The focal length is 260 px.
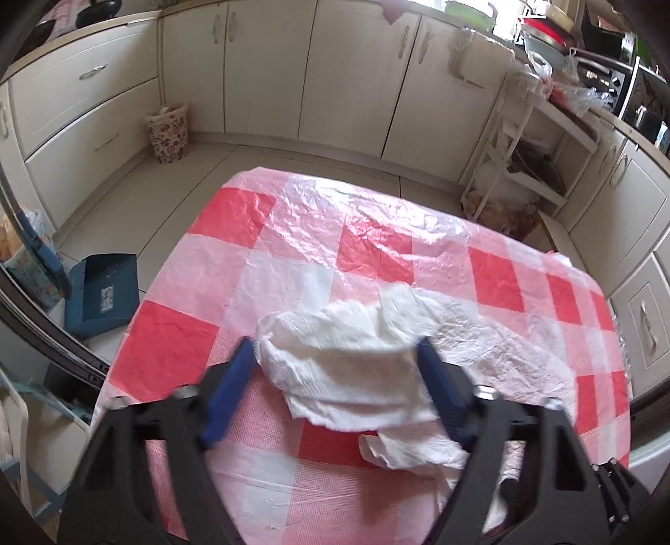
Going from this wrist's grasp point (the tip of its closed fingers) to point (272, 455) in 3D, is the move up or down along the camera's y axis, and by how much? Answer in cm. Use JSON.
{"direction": "down", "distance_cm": 4.9}

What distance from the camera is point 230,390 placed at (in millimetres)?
80

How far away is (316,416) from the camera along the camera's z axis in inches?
3.99

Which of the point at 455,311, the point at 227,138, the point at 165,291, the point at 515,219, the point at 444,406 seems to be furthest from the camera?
the point at 227,138

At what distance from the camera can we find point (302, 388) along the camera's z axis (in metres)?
0.107

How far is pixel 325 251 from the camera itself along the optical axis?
171 millimetres

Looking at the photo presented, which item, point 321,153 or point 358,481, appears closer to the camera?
point 358,481

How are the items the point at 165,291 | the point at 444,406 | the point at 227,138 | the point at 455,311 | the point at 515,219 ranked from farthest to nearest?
the point at 227,138, the point at 515,219, the point at 455,311, the point at 165,291, the point at 444,406

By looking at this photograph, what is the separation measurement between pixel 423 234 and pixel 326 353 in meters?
0.133

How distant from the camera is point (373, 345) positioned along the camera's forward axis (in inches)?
4.50

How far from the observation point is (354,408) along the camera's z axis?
10.4 cm

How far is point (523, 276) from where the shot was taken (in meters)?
0.195

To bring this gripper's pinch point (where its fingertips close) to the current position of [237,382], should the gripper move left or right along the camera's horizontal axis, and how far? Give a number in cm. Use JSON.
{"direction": "left", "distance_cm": 3.6}

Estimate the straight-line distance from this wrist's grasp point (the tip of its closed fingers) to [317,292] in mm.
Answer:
32

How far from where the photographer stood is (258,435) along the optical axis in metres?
0.099

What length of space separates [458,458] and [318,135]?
112.9 centimetres

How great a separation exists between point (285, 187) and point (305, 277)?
0.093 m

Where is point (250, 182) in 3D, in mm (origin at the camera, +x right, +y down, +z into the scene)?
(-71, -77, 204)

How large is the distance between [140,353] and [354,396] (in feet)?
0.380

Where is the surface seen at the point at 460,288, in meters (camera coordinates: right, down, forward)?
(0.093, 0.011, 0.172)

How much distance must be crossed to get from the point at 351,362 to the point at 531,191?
1.024m

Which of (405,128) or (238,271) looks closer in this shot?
(238,271)

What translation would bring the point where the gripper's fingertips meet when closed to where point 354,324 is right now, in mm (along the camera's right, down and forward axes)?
(10, -10, -8)

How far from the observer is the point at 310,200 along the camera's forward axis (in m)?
0.201

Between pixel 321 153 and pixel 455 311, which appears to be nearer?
pixel 455 311

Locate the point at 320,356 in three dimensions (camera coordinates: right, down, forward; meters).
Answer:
(-0.006, 0.039, 0.115)

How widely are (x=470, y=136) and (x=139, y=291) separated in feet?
4.173
